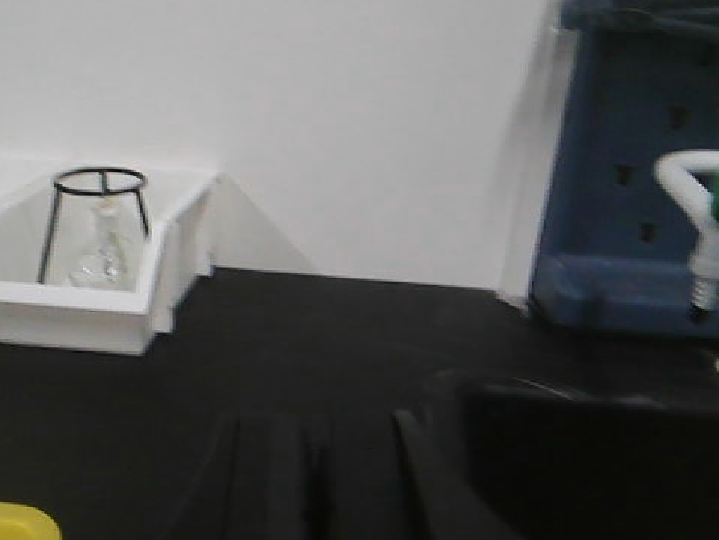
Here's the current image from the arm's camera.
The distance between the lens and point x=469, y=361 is 66.2 cm.
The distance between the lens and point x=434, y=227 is 79.2 cm.
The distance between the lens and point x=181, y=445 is 51.9 cm.
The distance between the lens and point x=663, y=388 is 64.1 cm.
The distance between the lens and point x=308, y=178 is 78.0 cm.
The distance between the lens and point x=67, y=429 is 52.6 cm.
